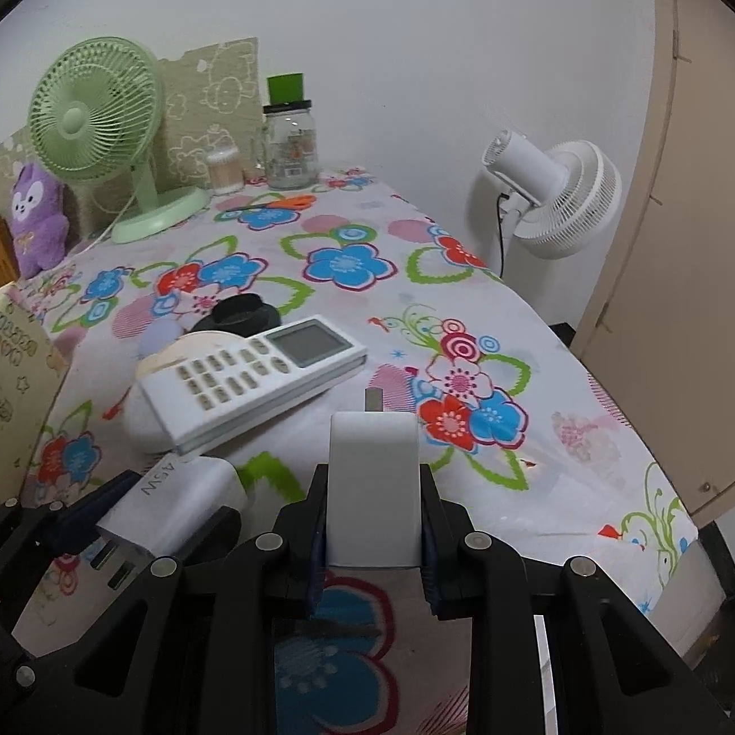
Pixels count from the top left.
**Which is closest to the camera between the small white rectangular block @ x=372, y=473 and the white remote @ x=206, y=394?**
the small white rectangular block

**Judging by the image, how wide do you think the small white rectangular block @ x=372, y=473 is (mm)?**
about 25 mm

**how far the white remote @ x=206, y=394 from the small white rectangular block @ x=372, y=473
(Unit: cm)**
about 9 cm

